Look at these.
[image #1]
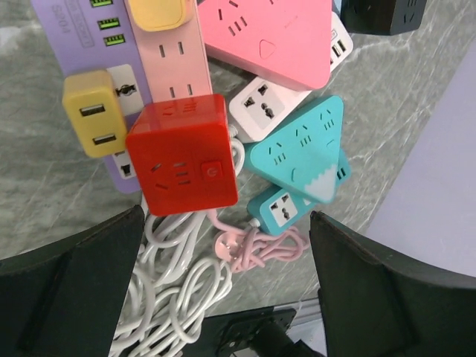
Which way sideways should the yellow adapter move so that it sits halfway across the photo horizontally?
Right.
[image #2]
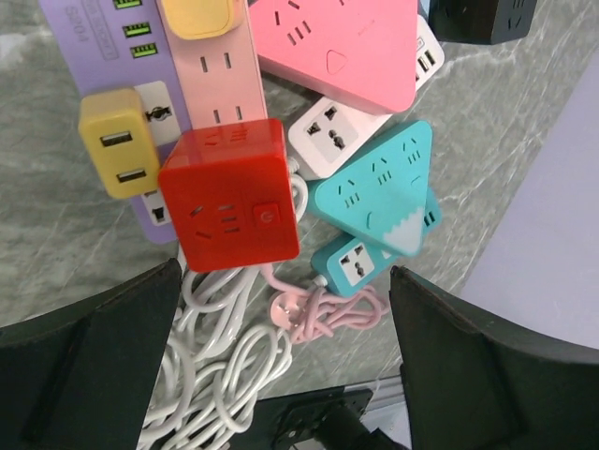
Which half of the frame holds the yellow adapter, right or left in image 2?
Left.
